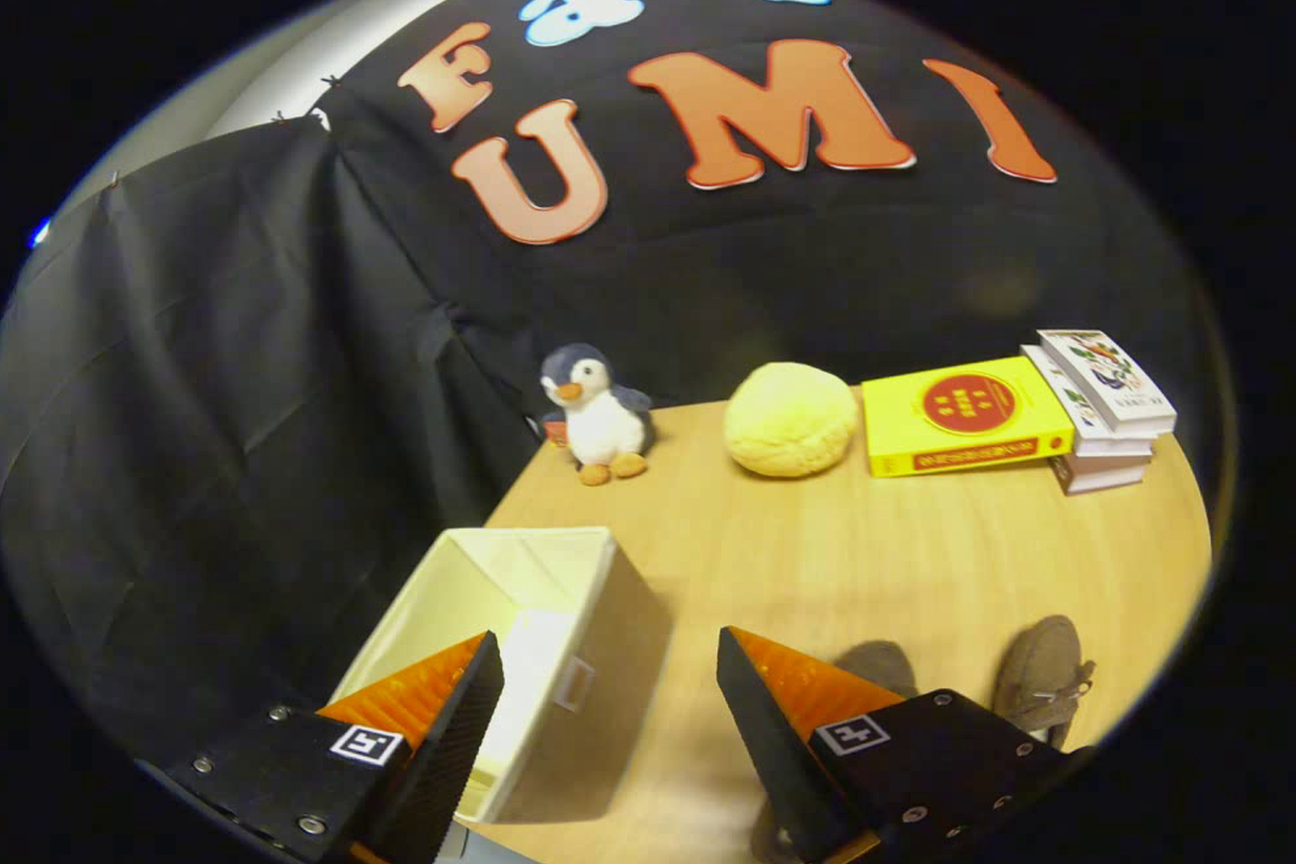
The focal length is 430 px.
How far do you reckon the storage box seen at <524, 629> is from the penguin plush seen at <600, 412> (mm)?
359
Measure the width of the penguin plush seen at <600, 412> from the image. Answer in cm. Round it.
13
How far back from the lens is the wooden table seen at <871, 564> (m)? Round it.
0.36
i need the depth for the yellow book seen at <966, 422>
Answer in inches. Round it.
15
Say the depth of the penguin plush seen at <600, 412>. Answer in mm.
623
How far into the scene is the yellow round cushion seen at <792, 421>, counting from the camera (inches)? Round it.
18
